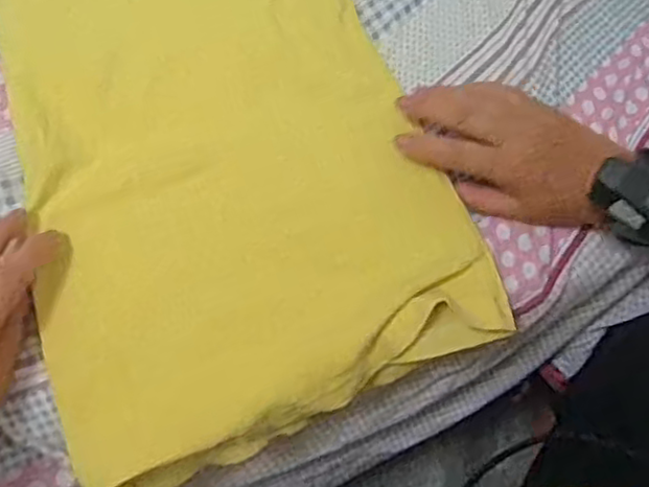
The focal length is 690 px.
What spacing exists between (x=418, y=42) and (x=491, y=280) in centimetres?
19.0

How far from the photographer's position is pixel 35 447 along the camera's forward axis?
44.2 centimetres

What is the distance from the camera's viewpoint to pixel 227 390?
1.447ft

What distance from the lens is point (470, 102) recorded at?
447 millimetres

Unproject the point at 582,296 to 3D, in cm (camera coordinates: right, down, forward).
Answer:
(18.4, 3.5, 48.8)

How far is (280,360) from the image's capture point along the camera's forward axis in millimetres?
444

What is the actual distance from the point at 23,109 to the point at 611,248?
1.348 ft

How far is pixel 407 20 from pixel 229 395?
0.968ft

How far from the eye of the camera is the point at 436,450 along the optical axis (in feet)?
2.866

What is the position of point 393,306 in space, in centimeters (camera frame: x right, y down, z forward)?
(4.6, 3.6, 44.4)

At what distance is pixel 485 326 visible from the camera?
439 mm

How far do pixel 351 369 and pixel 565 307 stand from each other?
16.6 cm

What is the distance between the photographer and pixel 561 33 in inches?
19.74

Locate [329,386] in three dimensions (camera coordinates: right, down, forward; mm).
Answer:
(6, 80, 437)

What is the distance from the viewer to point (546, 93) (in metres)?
0.487

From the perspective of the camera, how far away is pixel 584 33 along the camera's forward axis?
50.2 cm
